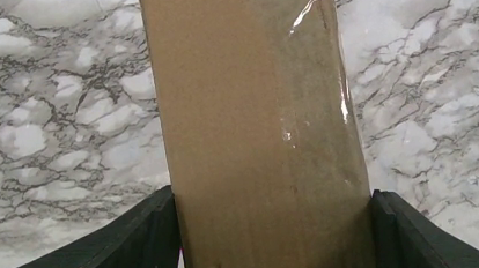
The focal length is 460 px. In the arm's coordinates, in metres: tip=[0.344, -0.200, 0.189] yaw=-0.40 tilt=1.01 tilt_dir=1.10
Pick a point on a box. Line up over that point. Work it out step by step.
Box: at (270, 186)
Where the gripper would land: (278, 202)
Offset right in the image ≈ -0.003 m
Offset up in the image ≈ 0.005 m
Image right, in the arm's axes = (cos(yaw), sin(yaw)) = (cos(-0.40), sin(-0.40)) = (0.921, -0.389)
Image up, in the arm's axes = (-sin(yaw), cos(yaw)) = (0.389, 0.921)
Move = offset right × image right + offset up × image up = -0.003 × (0.921, -0.389) + 0.005 × (0.389, 0.921) = (-0.001, 0.006) m
Goal = tip + move = (0.344, -0.200) + (-0.001, 0.006) = (0.343, -0.194) m
Length of the move = √((-0.001)² + 0.006²) = 0.006 m
Lined up before the move (within 0.02 m)? 0.006 < 0.02, so yes
